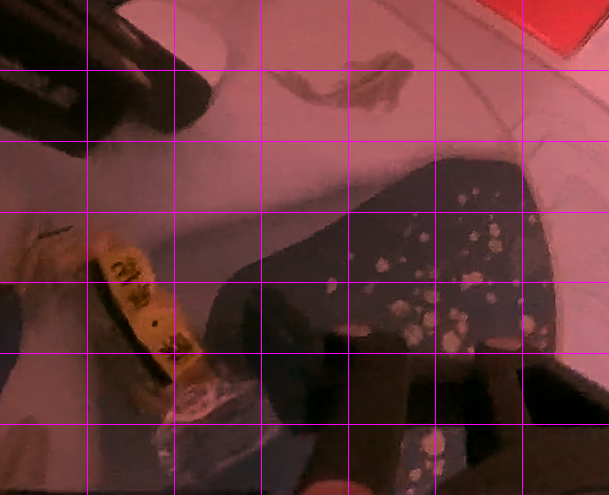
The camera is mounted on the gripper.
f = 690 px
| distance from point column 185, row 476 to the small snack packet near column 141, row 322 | 0.040 metres |
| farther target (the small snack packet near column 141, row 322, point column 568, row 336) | Point column 568, row 336 |
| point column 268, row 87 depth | 0.216 metres |
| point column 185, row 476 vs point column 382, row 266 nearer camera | Point column 185, row 476 |
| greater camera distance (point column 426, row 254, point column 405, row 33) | Point column 405, row 33 |
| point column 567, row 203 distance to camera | 0.233 metres |
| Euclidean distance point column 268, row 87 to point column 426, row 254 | 0.072 metres |
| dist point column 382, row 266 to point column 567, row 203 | 0.079 metres |
